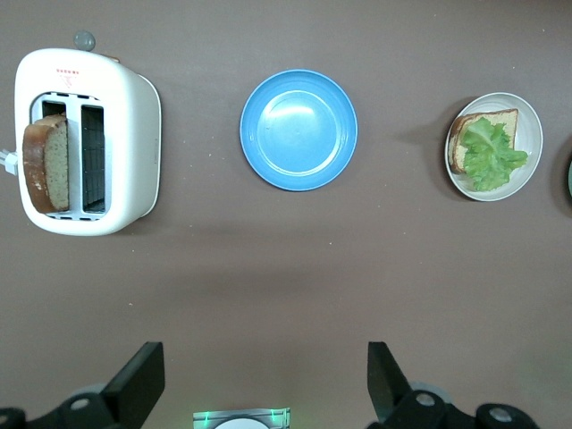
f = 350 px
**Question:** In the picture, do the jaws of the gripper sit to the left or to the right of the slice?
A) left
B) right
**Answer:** B) right

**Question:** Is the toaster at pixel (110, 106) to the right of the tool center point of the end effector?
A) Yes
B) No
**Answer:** B) No

